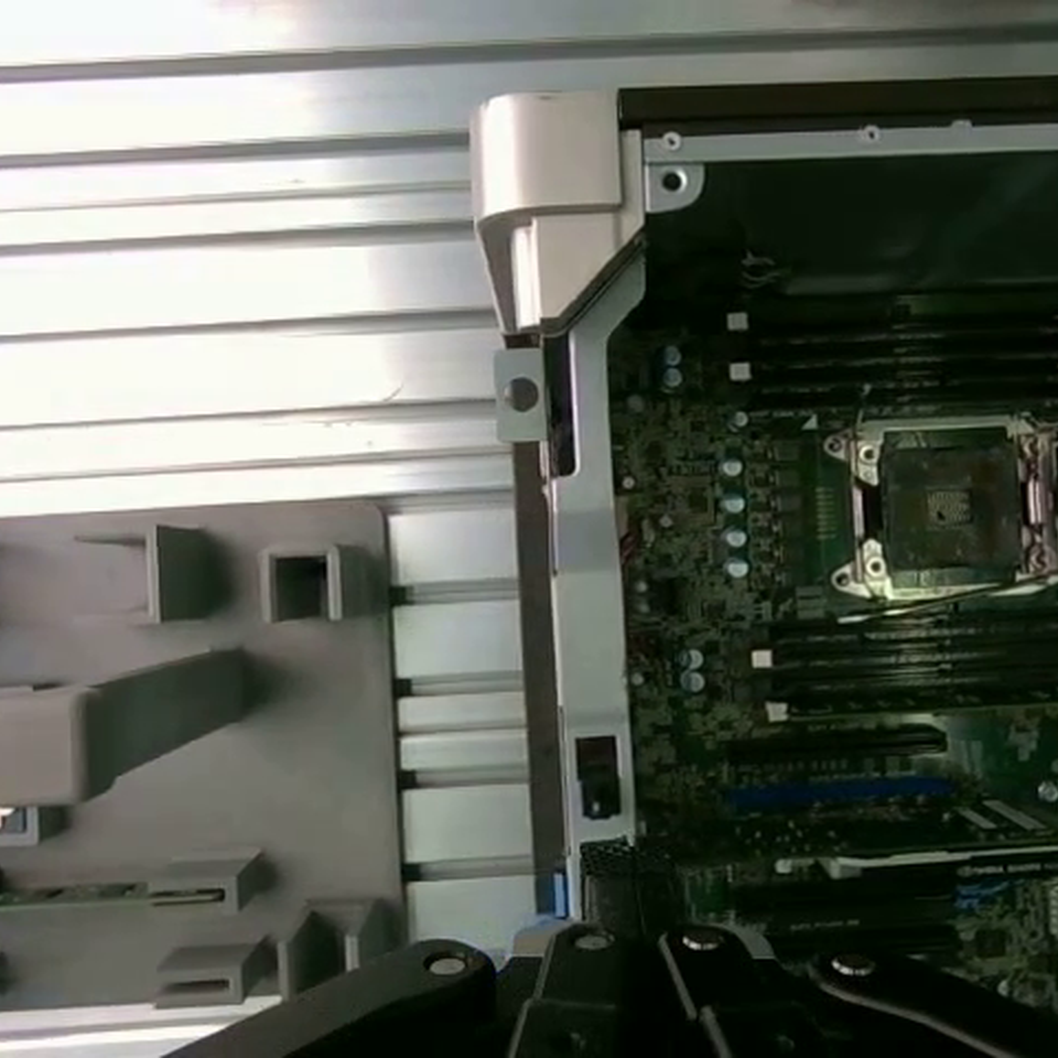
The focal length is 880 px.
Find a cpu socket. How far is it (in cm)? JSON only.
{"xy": [955, 494], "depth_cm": 36.2}
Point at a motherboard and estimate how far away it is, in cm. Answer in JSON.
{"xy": [948, 541], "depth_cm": 36.2}
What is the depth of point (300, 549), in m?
0.34
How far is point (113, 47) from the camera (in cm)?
38.4
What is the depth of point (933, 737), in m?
0.36
